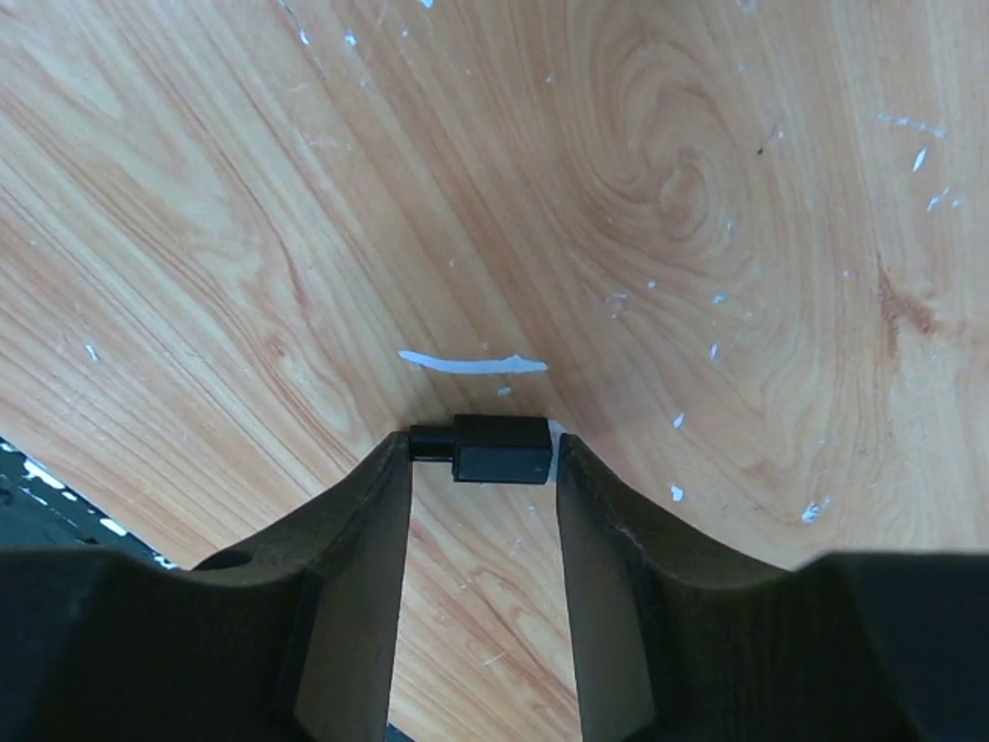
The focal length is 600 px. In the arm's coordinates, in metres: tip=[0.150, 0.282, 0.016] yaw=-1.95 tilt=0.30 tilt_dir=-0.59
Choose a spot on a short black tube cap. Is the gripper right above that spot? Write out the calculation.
Short black tube cap: pixel (502, 450)
Going straight down, the gripper lands at: (464, 446)
Error right in the image ≈ 0.009 m
Error up in the image ≈ 0.004 m
Image right, in the arm's axes = (cos(yaw), sin(yaw)) = (cos(-1.95), sin(-1.95)) = (-0.370, -0.929)
Image up, in the arm's axes = (-sin(yaw), cos(yaw)) = (0.929, -0.370)
Move = error right × image right + error up × image up = 0.009 × (-0.370, -0.929) + 0.004 × (0.929, -0.370) = (0.000, -0.010) m
Goal = tip + move = (0.150, 0.282) + (0.000, -0.010) = (0.150, 0.272) m
Distance to move = √(0.000² + (-0.010)²) = 0.010 m
Lined up (within 0.02 m)? 0.010 < 0.02, so yes
